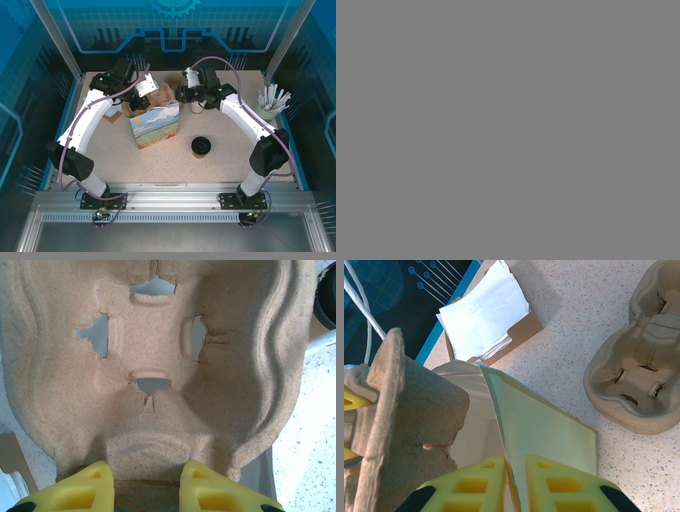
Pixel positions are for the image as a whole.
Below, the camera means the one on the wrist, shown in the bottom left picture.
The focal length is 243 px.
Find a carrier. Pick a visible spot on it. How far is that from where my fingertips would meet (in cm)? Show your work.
Where the fingertips would meet: pixel (146, 477), depth: about 9.3 cm
Carrier: pixel (149, 333), depth: about 10.9 cm
Forward = object depth - fingertip depth = 10.9 - 9.3 = 1.6 cm
Right of the fingertips: about 0.2 cm
Down from the fingertips: about -5.9 cm
Total distance = sqrt(forward^2 + right^2 + down^2) = sqrt(1.6^2 + 0.2^2 + (-5.9)^2) = 6.1 cm
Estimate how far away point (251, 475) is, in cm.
32.9
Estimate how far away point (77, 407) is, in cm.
9.8
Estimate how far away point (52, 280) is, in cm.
8.4
